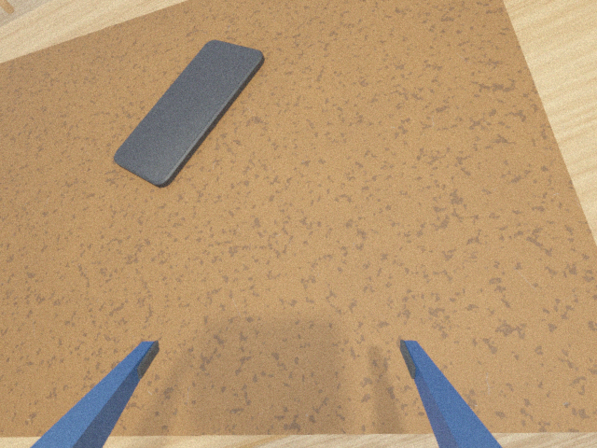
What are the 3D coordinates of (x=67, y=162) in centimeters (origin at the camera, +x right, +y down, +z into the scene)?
(-21.1, -5.6, 37.1)

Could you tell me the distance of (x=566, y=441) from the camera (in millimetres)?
834

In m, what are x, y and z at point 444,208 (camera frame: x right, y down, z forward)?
(0.086, -0.009, 0.239)

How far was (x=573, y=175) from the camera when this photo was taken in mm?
225

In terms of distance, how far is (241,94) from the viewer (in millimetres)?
339

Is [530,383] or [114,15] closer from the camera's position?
[530,383]

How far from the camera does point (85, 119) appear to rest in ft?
1.291

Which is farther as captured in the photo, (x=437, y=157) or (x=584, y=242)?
(x=437, y=157)

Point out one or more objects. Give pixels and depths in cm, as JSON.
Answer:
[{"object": "phone", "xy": [188, 112], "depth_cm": 33.7}]

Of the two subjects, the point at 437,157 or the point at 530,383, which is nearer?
the point at 530,383

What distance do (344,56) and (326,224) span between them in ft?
0.486

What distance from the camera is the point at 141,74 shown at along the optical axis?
1.305ft

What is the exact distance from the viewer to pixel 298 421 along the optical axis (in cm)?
21.2

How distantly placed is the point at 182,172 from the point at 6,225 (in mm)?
176

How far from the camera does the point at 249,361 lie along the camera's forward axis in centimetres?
23.4

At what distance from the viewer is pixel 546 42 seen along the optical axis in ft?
0.884

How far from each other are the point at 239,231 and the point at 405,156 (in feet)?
0.397

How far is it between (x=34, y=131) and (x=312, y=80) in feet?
0.969
